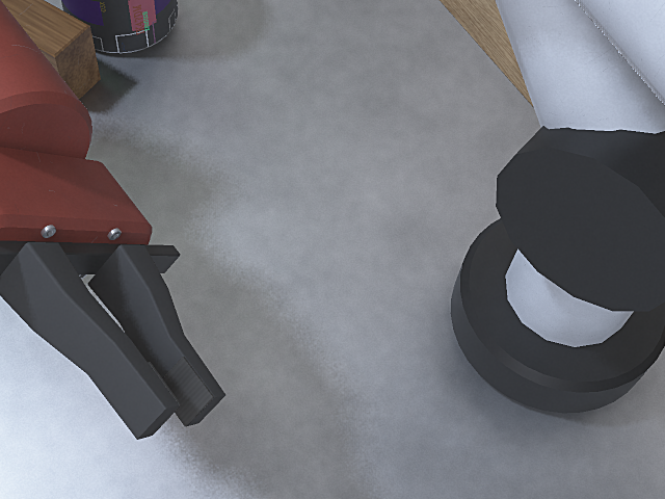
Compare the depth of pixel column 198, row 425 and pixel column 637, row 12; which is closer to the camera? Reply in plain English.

It looks like pixel column 637, row 12 is nearer.

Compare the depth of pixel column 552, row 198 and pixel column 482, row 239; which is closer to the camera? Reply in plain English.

It looks like pixel column 552, row 198 is nearer.

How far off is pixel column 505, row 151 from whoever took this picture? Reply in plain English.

Pixel column 505, row 151 sits about 58.7 cm away.

